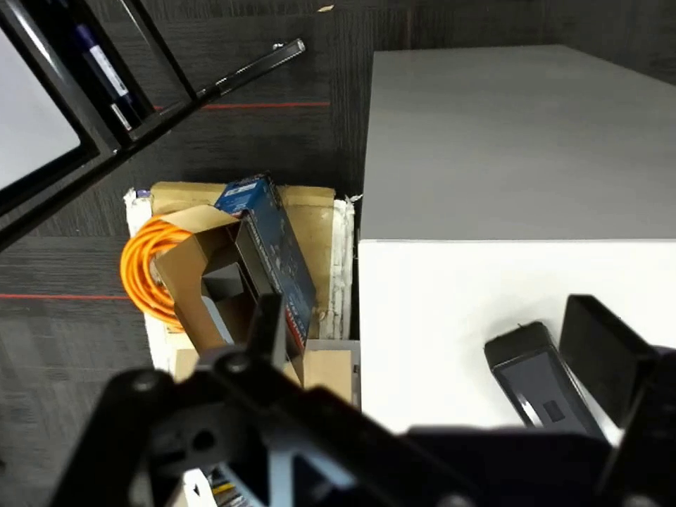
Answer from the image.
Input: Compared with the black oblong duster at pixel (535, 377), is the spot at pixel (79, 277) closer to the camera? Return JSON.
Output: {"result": false}
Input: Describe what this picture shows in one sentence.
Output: Looking down past black gripper parts, the camera sees a black oblong object on a white surface, with a coil of orange cable and an open box beside it above a dark floor with thin red lines.
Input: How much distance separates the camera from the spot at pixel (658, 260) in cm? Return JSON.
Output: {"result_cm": 35.6}
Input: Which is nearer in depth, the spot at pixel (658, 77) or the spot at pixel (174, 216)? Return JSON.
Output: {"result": "spot at pixel (174, 216)"}
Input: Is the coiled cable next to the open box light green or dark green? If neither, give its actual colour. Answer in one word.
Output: Orange
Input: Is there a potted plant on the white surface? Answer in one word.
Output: No
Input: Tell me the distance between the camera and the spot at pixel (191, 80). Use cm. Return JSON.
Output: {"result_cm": 128.9}
